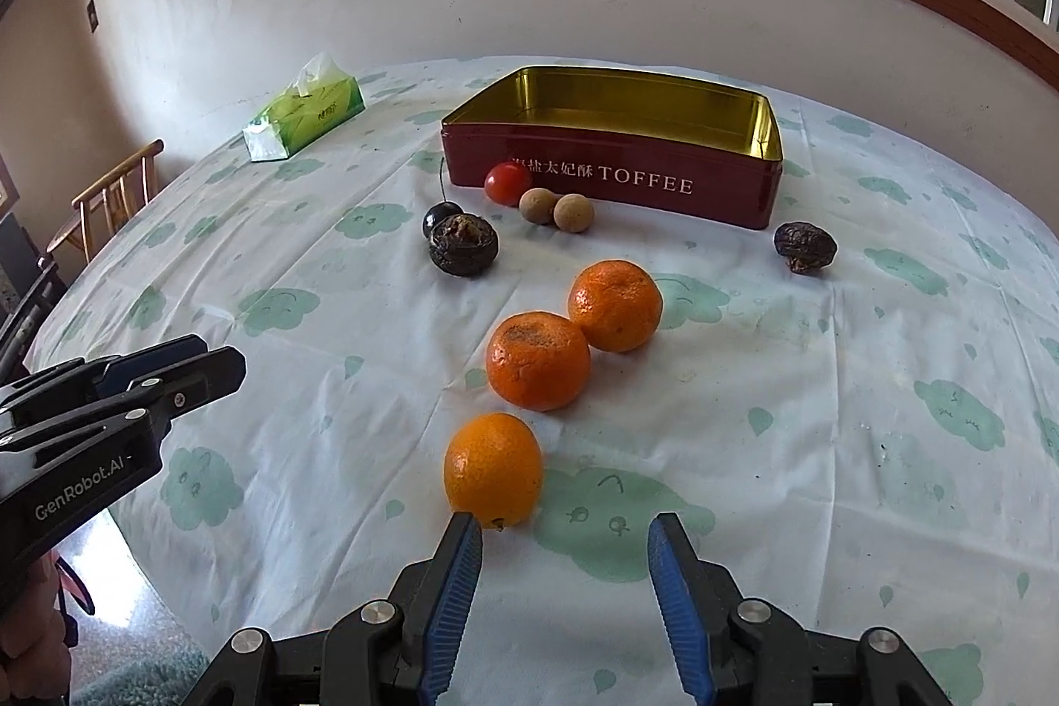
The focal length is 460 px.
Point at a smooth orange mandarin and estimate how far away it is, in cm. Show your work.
Location: (493, 458)
Edge pixels: (493, 413), (493, 528)
Apparent size = 528 - 413 = 115 px
Actual size ~ 3.9 cm
Depth = focal length * actual size / apparent size = 460 * 3.9 / 115 = 15.6 cm
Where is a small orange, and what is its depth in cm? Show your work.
Location: (613, 300)
Edge pixels: (588, 267), (644, 343)
Apparent size = sqrt((644 - 588)**2 + (343 - 267)**2) = 94 px
Actual size ~ 4.1 cm
Depth = focal length * actual size / apparent size = 460 * 4.1 / 94 = 20.1 cm
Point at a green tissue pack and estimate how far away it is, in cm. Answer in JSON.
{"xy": [325, 96], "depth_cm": 39.4}
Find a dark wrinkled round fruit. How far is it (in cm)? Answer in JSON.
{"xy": [464, 243], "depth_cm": 22.8}
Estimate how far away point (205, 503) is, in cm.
16.8
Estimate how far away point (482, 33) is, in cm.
62.9
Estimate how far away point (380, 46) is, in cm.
69.6
